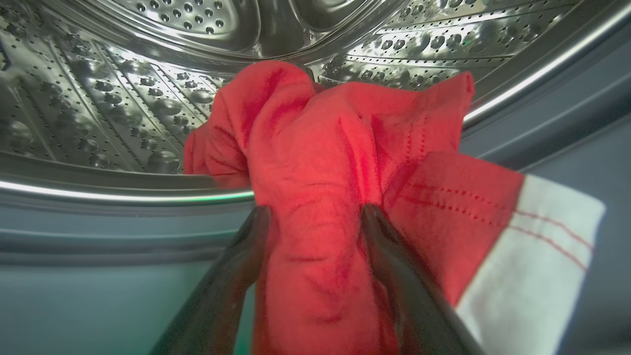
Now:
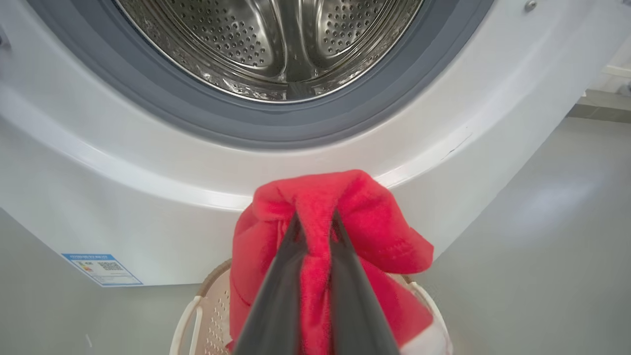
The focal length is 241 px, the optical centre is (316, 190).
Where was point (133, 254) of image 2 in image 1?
out of view
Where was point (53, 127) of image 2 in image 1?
out of view
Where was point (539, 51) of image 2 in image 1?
out of view
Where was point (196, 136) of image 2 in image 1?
out of view
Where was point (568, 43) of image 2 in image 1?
out of view
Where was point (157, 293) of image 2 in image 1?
out of view
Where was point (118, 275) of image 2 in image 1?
out of view
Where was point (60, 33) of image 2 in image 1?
out of view
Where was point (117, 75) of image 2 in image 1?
out of view
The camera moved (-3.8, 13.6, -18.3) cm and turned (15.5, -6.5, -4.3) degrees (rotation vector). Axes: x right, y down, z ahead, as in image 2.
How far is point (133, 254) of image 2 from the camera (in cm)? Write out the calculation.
Match in image 1: out of view, so can't triangulate
Depth by eye ≈ 33.4 cm
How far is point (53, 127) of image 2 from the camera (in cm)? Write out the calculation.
Match in image 1: out of view, so can't triangulate
Depth by eye ≈ 20.0 cm
